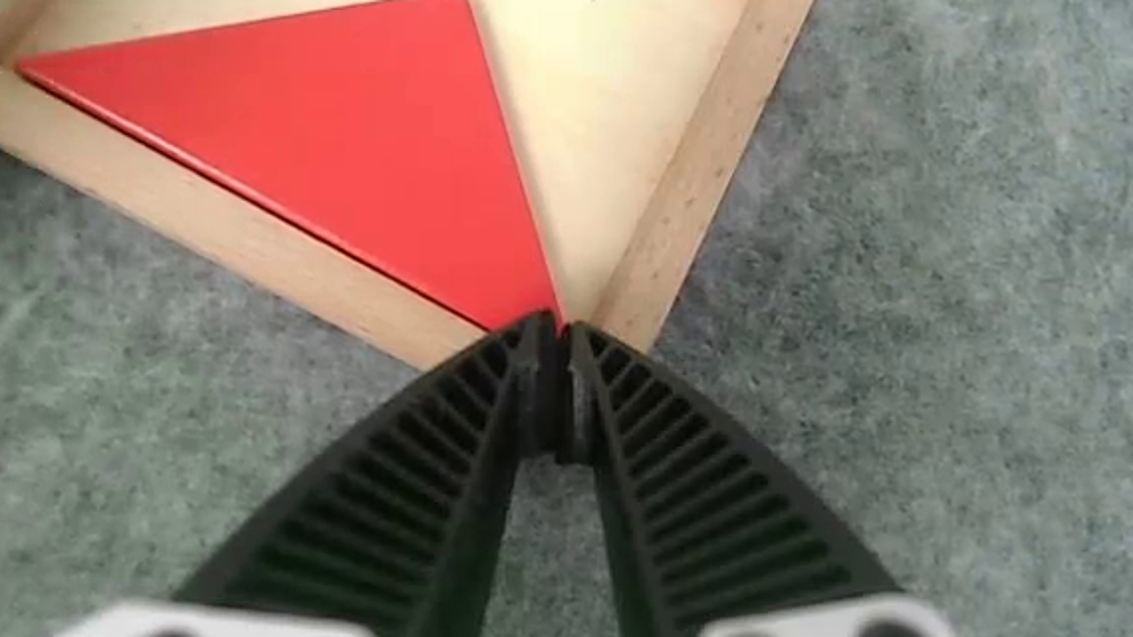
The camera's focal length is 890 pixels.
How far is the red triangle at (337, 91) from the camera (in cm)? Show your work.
Actual size ≈ 4.0 cm
Edge pixels: (273, 210), (387, 1)
Size in the image = √((387 − 273)² + (210 − 1)²) = 238 px
Depth = focal length × actual size ÷ size in the image = 890 × 4.0 ÷ 238 = 15.0 cm
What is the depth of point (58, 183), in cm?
13.8
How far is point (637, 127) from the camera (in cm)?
17.1
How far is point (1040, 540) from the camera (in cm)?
18.3
